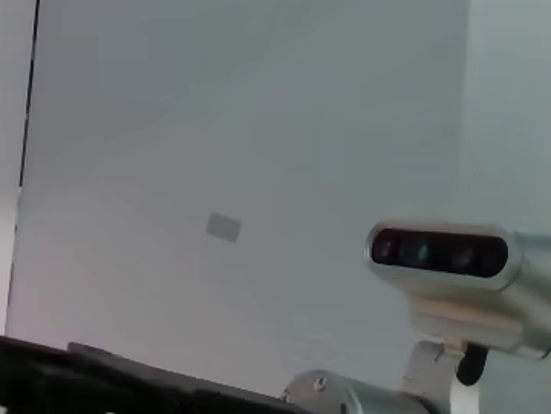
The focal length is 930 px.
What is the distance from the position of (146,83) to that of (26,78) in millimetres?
117

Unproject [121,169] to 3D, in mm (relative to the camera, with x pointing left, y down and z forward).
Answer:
(144, -35, 867)

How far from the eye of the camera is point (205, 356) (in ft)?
2.797

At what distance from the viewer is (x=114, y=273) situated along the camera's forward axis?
2.840 ft

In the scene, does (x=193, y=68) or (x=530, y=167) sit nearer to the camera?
(x=193, y=68)

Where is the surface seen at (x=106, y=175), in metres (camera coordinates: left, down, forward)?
(0.159, -0.029, 0.869)

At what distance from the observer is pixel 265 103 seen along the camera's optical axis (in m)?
0.853

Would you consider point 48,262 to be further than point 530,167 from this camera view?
No

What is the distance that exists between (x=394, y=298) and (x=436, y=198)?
95 millimetres

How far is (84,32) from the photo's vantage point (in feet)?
2.867

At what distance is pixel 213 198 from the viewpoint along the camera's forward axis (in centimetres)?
85.7

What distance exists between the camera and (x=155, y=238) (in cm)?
86.2

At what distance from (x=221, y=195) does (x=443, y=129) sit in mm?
205

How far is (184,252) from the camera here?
0.858 m

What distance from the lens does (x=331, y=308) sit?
84.1 cm

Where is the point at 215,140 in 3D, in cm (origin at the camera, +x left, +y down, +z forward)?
(5.5, -6.2, 85.8)

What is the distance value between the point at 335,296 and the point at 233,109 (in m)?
0.193

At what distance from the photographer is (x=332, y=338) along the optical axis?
0.840m

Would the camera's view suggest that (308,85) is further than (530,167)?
No

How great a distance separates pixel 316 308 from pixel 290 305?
0.91 inches

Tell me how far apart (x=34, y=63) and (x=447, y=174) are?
1.310ft
